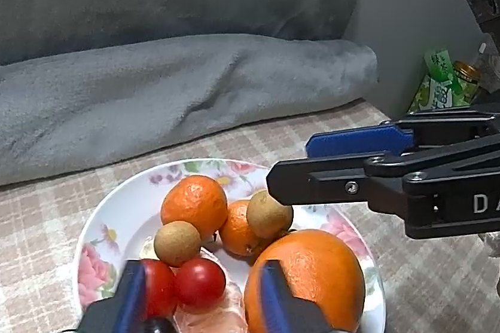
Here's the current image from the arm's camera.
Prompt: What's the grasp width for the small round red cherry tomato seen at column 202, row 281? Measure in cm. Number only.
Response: 2.4

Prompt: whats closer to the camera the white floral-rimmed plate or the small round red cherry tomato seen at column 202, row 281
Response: small round red cherry tomato

